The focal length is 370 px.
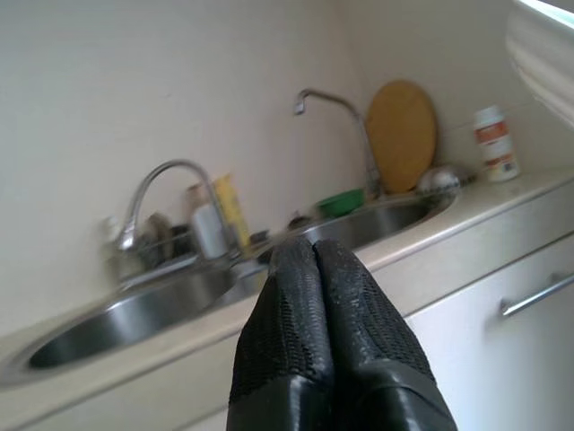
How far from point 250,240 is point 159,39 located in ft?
1.81

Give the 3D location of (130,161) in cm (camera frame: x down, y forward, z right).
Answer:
(-13.4, 90.2, -39.1)

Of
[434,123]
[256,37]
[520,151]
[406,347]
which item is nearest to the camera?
[406,347]

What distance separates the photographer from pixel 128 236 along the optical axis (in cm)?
67.4

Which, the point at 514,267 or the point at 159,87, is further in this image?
the point at 159,87

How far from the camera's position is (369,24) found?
37.35 inches

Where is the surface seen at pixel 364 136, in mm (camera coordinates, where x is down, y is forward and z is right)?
(-209, 962, 199)

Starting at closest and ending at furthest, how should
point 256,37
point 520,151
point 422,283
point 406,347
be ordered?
1. point 406,347
2. point 422,283
3. point 520,151
4. point 256,37

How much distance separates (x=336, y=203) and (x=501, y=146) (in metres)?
0.39

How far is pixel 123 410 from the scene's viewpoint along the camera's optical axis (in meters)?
0.36

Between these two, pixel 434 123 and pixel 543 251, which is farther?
pixel 434 123

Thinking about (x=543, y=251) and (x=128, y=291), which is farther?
(x=128, y=291)

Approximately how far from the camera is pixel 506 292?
1.660 ft

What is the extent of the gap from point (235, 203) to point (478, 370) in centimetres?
63.3

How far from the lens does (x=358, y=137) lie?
1062 mm

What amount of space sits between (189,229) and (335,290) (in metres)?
0.88

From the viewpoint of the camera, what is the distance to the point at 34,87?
2.806ft

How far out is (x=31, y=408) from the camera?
0.34 metres

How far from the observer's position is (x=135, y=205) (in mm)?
708

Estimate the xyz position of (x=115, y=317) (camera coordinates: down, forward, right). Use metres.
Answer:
(0.217, 0.778, -0.370)

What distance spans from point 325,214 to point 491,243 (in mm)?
498

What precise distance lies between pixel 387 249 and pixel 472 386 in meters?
0.23

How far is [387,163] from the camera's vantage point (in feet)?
3.17
